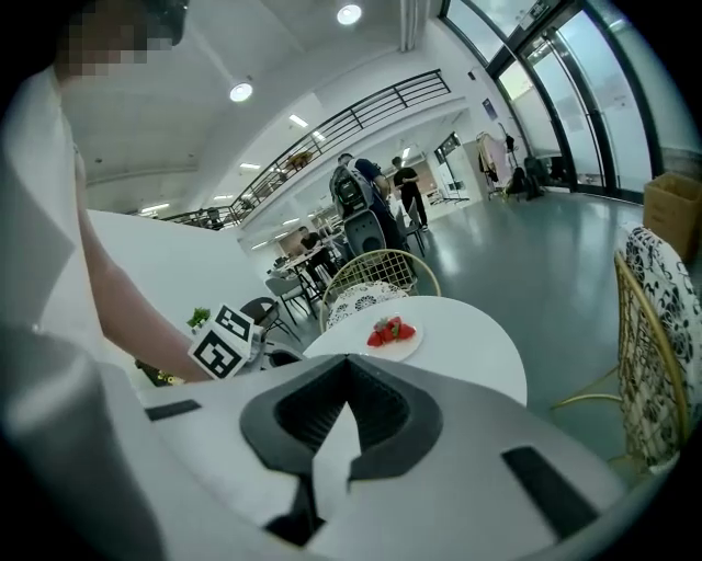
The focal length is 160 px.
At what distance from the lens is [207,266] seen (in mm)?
2597

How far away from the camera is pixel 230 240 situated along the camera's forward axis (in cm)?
338.8

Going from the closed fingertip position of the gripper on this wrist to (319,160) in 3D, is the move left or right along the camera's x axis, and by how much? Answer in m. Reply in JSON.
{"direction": "left", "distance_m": 0.763}

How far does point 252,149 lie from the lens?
143.61 inches

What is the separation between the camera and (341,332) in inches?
18.53

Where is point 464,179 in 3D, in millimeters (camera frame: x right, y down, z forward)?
(3083, -2670, 3559)

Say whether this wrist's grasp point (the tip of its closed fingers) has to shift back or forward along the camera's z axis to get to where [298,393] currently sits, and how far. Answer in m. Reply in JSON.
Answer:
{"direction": "back", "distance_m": 0.046}

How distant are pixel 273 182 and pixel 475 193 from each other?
5.76 m

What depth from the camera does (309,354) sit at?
443mm

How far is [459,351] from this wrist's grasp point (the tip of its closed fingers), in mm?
246

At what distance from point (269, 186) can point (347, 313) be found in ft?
17.47

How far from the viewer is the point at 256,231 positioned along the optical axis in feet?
16.20

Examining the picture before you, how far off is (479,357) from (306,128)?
559.4 centimetres

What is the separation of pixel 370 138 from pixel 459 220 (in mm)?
2782

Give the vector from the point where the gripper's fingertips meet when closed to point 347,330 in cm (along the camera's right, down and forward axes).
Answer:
(-0.2, 10.0, 36.3)

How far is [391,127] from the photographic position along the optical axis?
3.02m

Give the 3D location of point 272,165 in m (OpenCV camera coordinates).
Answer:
(-2.328, -3.365, 4.156)

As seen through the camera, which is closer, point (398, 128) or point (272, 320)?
point (272, 320)

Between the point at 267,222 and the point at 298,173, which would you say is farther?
the point at 267,222

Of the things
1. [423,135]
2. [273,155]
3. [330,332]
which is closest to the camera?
[330,332]

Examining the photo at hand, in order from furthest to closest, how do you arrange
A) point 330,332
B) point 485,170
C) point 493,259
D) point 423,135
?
point 423,135, point 485,170, point 493,259, point 330,332

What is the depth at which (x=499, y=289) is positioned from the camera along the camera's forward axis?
1.10 metres

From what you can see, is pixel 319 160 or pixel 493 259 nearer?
pixel 493 259

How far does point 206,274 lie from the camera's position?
251.7cm

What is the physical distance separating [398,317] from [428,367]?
5.38 inches

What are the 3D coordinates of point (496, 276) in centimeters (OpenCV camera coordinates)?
(135.6, -1.1, 124.7)

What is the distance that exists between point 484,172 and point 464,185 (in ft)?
3.29
